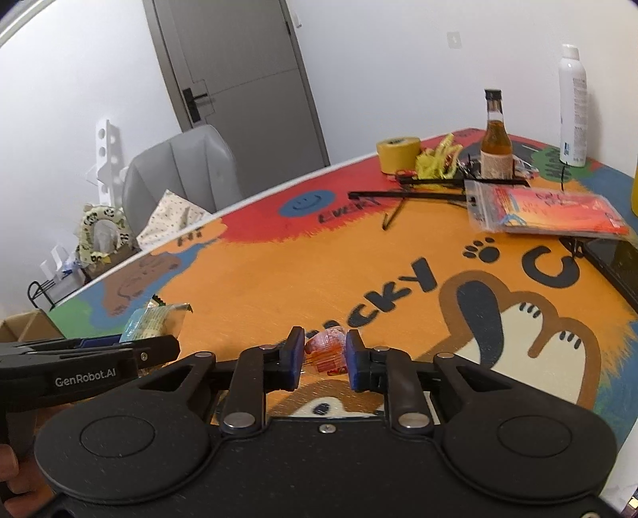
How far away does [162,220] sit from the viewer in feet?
3.077

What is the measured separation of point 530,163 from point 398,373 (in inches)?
21.49

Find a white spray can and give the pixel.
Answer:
[573, 106]

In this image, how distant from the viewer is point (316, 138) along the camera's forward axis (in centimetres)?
195.6

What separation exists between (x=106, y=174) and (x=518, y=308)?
199.1 centimetres

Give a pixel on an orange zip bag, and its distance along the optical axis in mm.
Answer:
[546, 210], 275 mm

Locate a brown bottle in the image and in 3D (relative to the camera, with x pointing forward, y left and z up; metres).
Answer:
[496, 143], at (0.352, -0.241, 0.171)

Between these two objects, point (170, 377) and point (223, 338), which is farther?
point (223, 338)

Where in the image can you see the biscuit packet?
(153, 320)

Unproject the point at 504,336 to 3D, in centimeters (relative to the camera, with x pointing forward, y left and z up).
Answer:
(19.8, -13.8, -5.7)

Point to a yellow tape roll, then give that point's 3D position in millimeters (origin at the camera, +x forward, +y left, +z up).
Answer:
(399,154), at (468, -121, 184)

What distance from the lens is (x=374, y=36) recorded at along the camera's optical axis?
91.1cm

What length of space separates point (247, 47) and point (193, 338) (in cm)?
190.1

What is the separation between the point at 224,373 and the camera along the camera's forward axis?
0.088 metres

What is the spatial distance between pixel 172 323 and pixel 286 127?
6.253 ft

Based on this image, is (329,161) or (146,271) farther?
(329,161)

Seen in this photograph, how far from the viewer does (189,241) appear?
489mm

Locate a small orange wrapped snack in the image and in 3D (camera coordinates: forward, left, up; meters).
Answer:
(326, 346), at (0.136, 0.000, -0.038)

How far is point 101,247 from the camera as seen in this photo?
1.418m

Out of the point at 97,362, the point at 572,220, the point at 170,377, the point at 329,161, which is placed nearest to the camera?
the point at 170,377

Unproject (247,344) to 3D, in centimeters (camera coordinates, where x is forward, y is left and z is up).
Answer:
(26.1, 7.3, -7.4)

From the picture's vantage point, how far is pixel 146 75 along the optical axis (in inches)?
51.51

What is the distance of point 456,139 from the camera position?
0.609m
